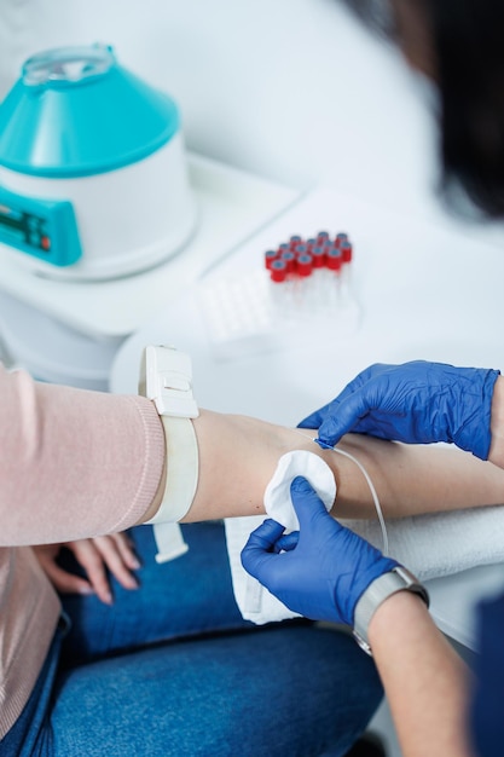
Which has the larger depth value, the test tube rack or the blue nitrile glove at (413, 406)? The test tube rack
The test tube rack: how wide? 11.4 cm
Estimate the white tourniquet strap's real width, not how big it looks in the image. 2.9 cm
